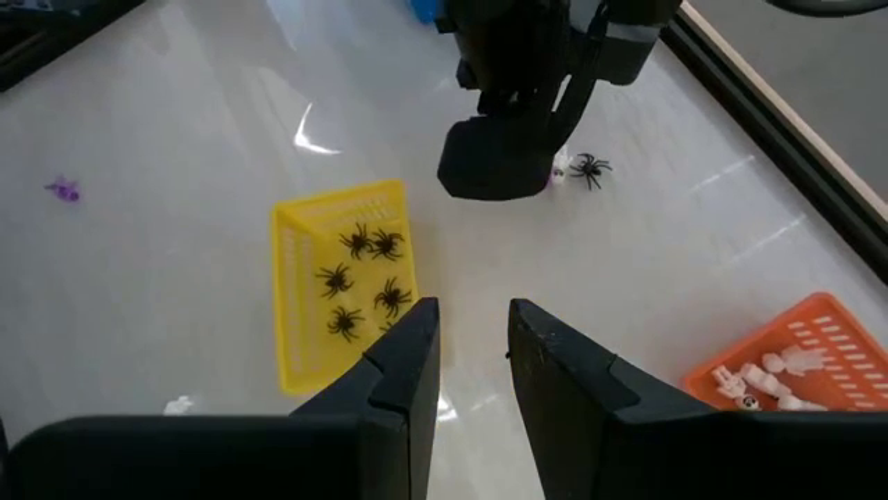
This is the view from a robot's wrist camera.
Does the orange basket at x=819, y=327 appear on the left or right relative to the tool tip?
The orange basket at x=819, y=327? right.
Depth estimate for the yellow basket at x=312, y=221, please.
Approximately 15.3 inches.
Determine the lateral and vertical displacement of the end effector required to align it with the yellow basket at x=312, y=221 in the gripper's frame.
The gripper should go 4.8 inches to the left and 2.4 inches down.
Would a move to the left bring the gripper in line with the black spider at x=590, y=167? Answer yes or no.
no
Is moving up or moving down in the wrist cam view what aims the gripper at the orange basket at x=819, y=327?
The answer is down.
